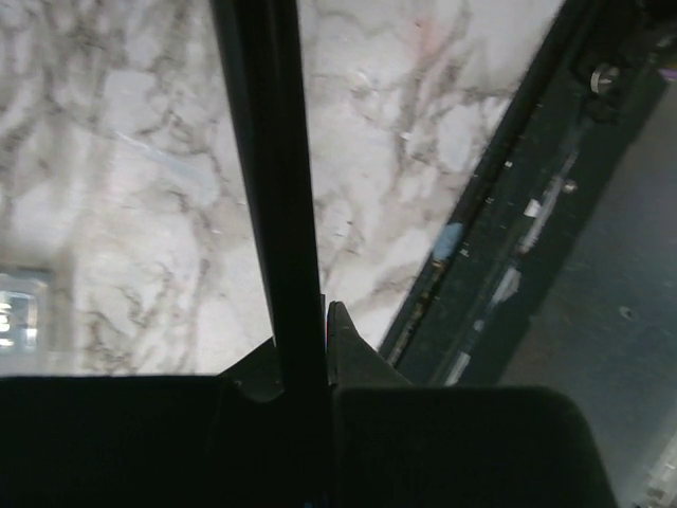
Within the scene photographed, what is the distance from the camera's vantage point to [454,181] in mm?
359

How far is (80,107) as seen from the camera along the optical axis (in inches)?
10.07

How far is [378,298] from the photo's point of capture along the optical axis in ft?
1.20

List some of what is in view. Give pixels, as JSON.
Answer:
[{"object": "thin black shaft", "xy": [270, 180]}]

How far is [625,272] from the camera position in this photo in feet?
1.52

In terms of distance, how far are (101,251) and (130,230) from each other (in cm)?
2.4

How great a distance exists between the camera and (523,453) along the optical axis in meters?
0.03

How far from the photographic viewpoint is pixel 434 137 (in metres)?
0.34

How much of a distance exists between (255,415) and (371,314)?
1.079 feet

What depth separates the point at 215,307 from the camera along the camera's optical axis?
0.32 meters

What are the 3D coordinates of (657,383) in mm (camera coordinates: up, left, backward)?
(-165, -419, -543)

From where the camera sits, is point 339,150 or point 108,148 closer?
point 108,148

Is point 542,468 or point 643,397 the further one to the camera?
point 643,397

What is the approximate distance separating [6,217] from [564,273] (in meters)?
0.48

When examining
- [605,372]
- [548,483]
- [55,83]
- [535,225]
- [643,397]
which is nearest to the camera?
[548,483]

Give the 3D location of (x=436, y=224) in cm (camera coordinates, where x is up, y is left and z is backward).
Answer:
(3.0, -8.4, -36.6)

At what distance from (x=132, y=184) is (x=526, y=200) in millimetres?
335

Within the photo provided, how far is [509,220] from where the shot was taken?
391 millimetres
